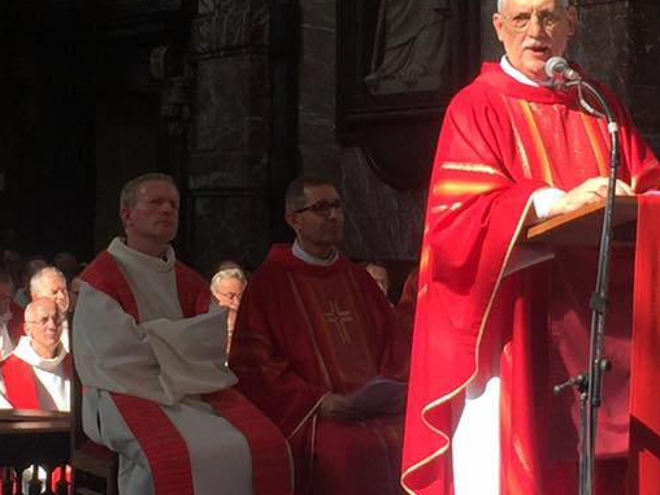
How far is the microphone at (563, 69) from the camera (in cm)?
399.6
